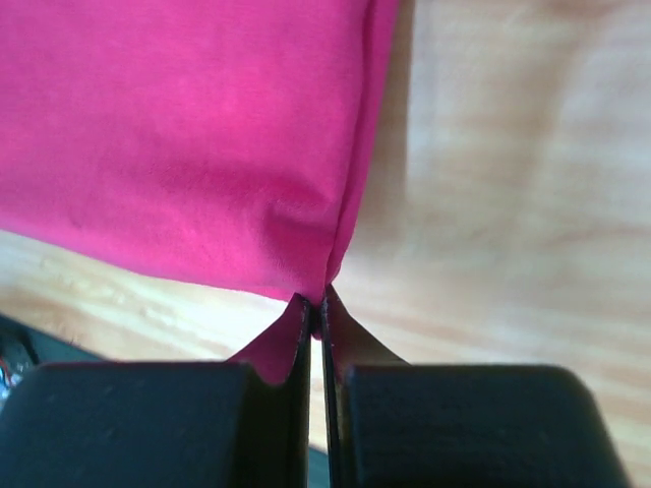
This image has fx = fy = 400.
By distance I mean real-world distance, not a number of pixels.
the spot at pixel x=552, y=203 distance from the spot at pixel x=194, y=215 ... 134 mm
the spot at pixel x=427, y=233 distance from the spot at pixel x=98, y=31 ... 162 mm
the spot at pixel x=449, y=234 distance from the spot at pixel x=545, y=139 ... 46 mm
